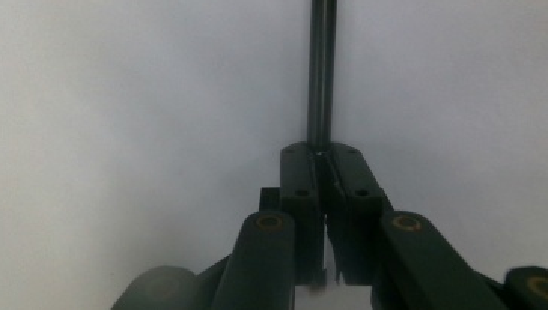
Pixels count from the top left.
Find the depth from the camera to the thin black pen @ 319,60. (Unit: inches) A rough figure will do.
roughly 3 inches
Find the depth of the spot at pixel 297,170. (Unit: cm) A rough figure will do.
roughly 8 centimeters
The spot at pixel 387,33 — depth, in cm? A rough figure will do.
roughly 10 centimeters
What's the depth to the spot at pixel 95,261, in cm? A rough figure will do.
roughly 13 centimeters
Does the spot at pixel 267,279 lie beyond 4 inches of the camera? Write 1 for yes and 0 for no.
0
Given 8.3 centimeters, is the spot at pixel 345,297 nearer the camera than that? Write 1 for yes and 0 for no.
0
